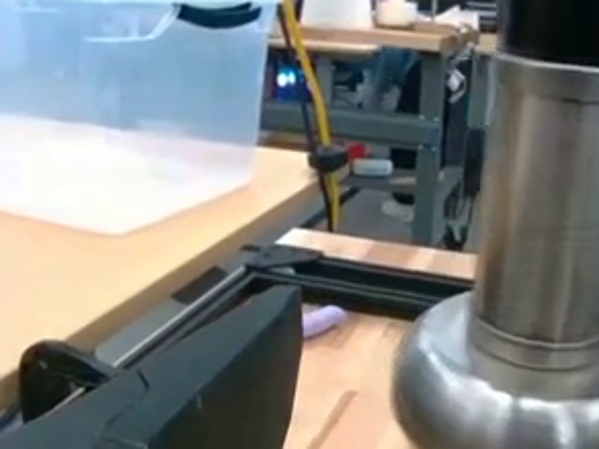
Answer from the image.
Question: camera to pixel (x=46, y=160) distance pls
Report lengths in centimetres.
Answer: 77.8 centimetres

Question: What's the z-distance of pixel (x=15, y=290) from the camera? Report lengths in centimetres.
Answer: 64.3 centimetres

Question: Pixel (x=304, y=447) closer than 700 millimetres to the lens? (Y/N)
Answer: Y

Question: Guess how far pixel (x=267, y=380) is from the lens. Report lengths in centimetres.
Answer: 9.4 centimetres

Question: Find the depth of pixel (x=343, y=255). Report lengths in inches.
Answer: 29.5 inches

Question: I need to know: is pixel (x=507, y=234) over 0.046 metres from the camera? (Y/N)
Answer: Y

